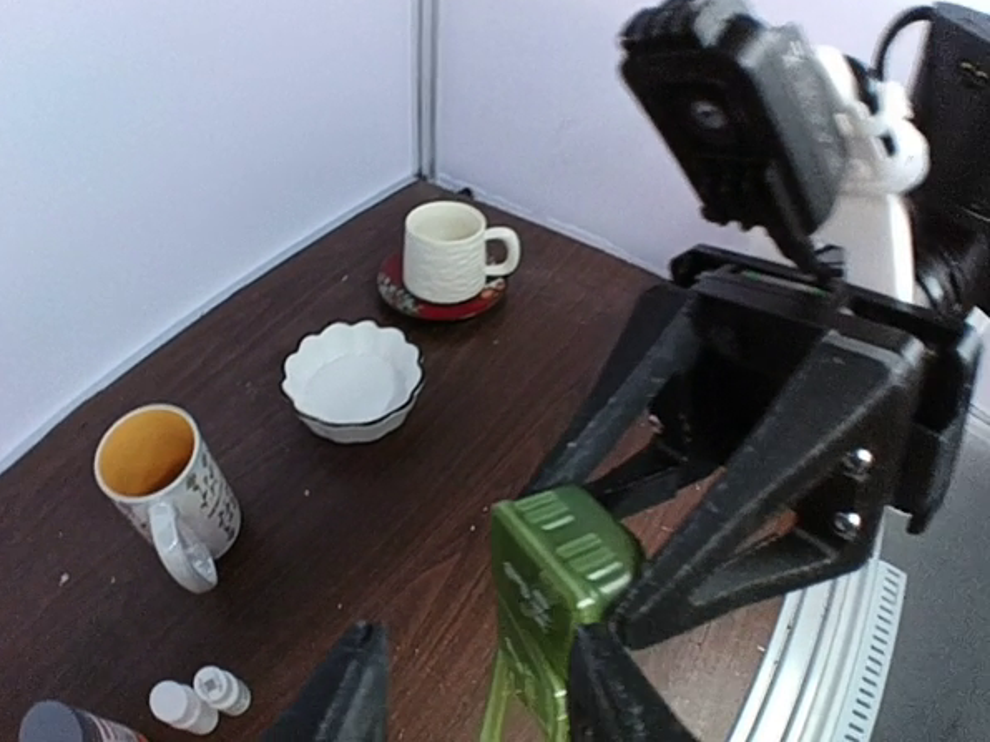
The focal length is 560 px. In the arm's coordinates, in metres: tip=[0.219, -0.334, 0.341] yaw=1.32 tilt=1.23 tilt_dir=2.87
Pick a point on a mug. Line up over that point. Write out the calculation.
Mug: at (156, 472)
Going straight down, the gripper lands: below the image
Gap right in the image ≈ -0.255 m
Gap up in the image ≈ 0.197 m
Image right, in the arm's axes = (cos(yaw), sin(yaw)) = (cos(1.32), sin(1.32)) = (0.248, 0.969)
Image up, in the arm's axes = (-sin(yaw), cos(yaw)) = (-0.969, 0.248)
Move = gap right × image right + gap up × image up = -0.255 × (0.248, 0.969) + 0.197 × (-0.969, 0.248) = (-0.254, -0.198) m
New position = tip + move = (0.219, -0.334) + (-0.254, -0.198) = (-0.035, -0.532) m
Length of the move = √((-0.254)² + (-0.198)²) = 0.322 m
Lined up already (within 0.02 m)? 0.322 ≥ 0.02, so no
